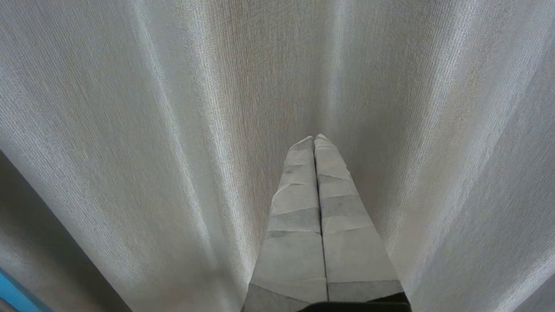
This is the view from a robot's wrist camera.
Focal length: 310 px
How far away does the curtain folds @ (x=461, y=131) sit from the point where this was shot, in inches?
8.6 inches.
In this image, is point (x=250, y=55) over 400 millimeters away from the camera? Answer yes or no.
No.
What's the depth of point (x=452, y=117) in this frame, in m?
0.214 meters.
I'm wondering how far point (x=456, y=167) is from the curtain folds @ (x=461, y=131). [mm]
32 millimeters.
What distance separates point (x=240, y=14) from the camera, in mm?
181 millimeters.
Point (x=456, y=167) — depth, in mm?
237 millimeters.
